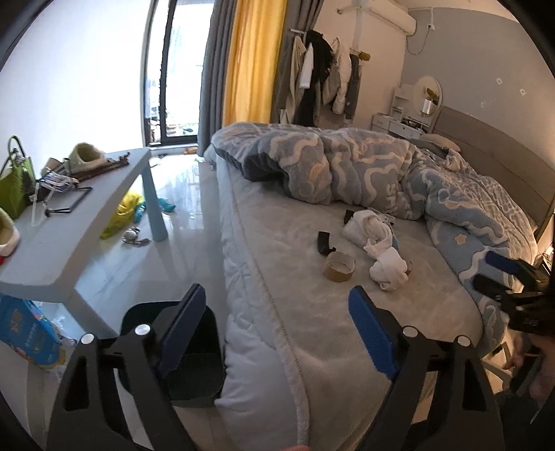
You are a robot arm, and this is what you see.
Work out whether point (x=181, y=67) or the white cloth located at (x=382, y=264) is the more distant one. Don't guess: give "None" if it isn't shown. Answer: Out of point (x=181, y=67) and the white cloth located at (x=382, y=264), the one further from the camera is point (x=181, y=67).
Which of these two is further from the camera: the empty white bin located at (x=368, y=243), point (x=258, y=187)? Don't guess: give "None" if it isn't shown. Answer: None
